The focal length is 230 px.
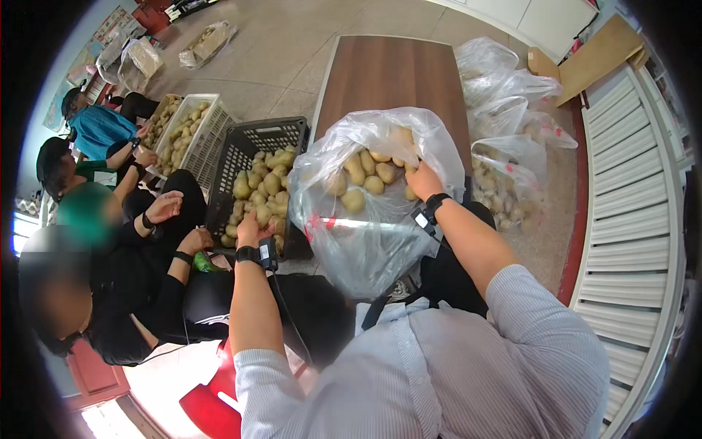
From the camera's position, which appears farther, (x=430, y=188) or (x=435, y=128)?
(x=430, y=188)

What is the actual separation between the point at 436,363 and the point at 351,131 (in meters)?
0.46

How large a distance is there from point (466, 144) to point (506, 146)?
0.18m

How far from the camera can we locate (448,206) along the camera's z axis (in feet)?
1.49

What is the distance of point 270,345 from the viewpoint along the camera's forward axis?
1.072ft

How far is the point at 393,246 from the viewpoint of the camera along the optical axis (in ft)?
2.04

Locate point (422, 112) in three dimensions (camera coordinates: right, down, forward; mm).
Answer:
(144, -251, 452)

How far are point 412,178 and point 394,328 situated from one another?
37.8cm

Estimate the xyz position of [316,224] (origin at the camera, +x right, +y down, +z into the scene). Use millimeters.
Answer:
(-118, 4, 622)

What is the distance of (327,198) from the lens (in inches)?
24.30

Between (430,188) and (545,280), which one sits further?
(545,280)

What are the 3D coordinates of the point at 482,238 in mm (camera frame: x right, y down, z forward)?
(224, 28, 364)

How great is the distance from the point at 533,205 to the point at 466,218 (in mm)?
662

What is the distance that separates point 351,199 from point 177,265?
58.0 cm

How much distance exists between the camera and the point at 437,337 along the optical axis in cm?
28.5

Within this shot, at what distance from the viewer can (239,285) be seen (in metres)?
0.38

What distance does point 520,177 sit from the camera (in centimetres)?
65.4

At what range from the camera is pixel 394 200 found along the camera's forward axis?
0.65m

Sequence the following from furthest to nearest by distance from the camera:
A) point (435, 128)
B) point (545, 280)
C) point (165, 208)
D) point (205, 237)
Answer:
point (545, 280) → point (205, 237) → point (165, 208) → point (435, 128)

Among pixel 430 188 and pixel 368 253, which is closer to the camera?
pixel 430 188

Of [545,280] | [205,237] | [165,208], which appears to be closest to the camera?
[165,208]

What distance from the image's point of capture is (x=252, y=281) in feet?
1.27

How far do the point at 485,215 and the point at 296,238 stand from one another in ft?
2.42
